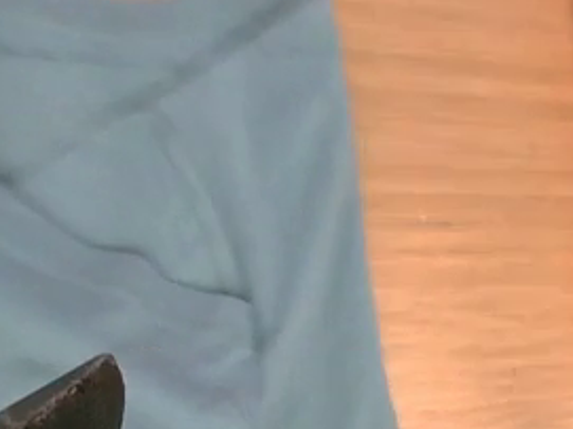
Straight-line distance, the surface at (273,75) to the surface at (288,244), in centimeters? Just about 9.4 cm.
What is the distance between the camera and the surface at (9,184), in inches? Maybe 17.0 in.
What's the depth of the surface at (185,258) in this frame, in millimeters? Depth: 451 mm.
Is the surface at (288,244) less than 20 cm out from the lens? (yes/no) no
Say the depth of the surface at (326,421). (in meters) Approximately 0.463 m.
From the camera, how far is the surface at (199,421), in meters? Roughly 0.445 m from the viewpoint.
